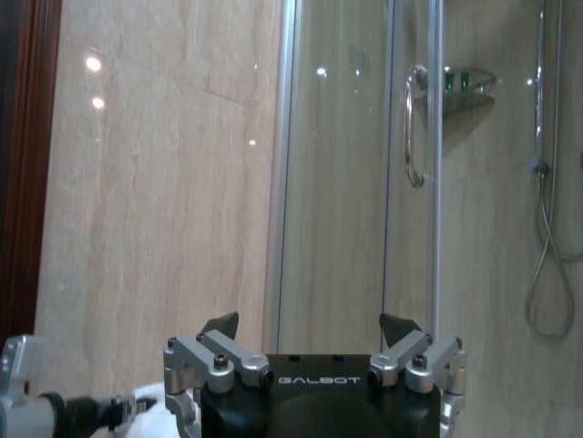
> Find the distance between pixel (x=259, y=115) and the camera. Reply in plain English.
The depth of pixel (x=259, y=115) is 85.4 cm.
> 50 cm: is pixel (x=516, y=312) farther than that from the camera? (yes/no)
Yes
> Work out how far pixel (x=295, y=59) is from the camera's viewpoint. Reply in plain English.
Pixel (x=295, y=59) has a depth from the camera of 87.6 cm.
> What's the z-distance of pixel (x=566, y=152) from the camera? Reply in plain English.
The range from the camera to pixel (x=566, y=152) is 101.5 cm.
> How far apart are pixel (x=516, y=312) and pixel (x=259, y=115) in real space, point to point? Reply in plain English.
The actual distance between pixel (x=516, y=312) and pixel (x=259, y=115) is close to 105.5 cm.
